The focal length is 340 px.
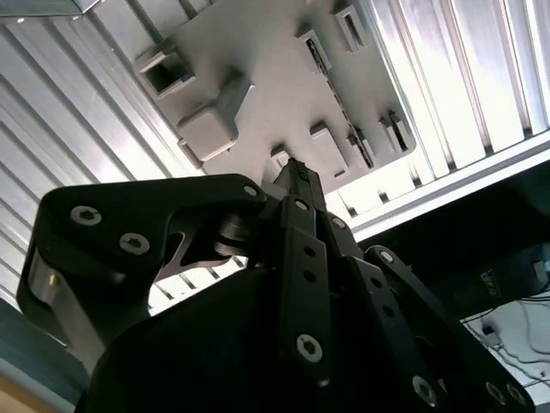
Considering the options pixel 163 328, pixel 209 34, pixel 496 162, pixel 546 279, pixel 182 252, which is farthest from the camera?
pixel 546 279

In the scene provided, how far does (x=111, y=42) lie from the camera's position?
31.3 cm

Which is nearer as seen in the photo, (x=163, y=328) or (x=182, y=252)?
(x=163, y=328)

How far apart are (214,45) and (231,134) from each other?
0.479 ft

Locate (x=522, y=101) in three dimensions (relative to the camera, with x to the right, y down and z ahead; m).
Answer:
(0.245, -0.101, 0.332)

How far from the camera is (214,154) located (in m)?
0.215

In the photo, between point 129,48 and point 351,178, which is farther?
point 351,178

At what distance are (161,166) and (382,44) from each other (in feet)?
0.834

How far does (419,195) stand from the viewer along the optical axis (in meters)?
0.386

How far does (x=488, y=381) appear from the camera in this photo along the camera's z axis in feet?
0.273

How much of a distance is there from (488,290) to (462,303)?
91mm

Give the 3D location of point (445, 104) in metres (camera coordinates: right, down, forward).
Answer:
(0.170, -0.098, 0.334)

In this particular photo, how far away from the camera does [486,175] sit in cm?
37.2

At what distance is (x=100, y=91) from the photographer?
0.335 metres

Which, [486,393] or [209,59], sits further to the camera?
[209,59]

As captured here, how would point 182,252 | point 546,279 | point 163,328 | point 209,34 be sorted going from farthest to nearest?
1. point 546,279
2. point 209,34
3. point 182,252
4. point 163,328

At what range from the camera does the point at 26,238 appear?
0.424m

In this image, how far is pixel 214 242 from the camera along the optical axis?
0.113 m

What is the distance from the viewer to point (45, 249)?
72mm

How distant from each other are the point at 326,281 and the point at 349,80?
10.80 inches

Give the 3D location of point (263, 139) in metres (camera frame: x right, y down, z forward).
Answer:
(-0.011, -0.065, 0.350)

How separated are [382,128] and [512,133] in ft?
0.453

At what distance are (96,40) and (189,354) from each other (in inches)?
13.42
